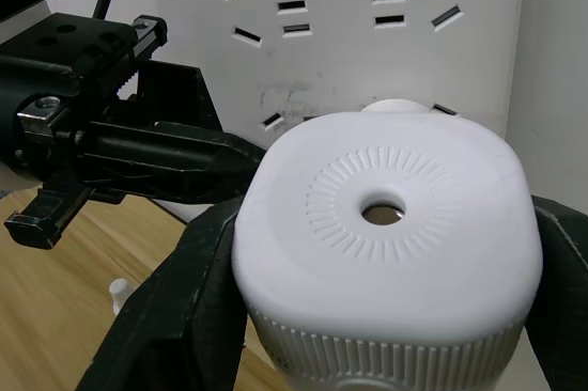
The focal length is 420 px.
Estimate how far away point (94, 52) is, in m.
0.137
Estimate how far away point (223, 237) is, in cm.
7.6
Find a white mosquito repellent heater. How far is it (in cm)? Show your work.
Pixel: (388, 251)
Opposite edges: (233, 266), (541, 266)
Size in pixels = 541 - 233 = 308 px
Physical size ≈ 5.2 cm
Depth = focal length * physical size / size in pixels = 420 * 5.2 / 308 = 7.1 cm
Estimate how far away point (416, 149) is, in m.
0.090
